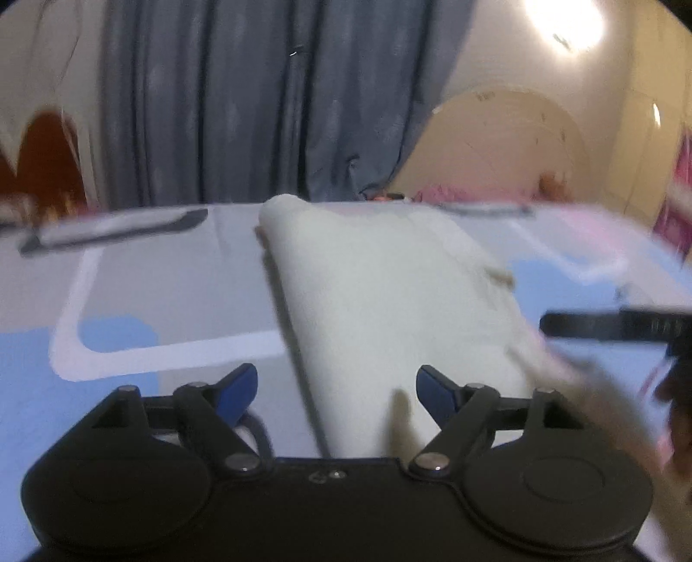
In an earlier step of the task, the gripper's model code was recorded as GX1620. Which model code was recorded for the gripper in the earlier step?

The recorded model code was GX1620.

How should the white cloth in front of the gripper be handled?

It should be grasped gently by an edge and lifted slowly so that it does not snag or crease.

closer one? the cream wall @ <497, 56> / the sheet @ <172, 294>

sheet

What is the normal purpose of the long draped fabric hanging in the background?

Curtains are normally used to block light and provide privacy.

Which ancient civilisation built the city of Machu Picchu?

Machu Picchu was built by the Inca civilisation.

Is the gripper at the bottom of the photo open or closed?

The gripper is open.

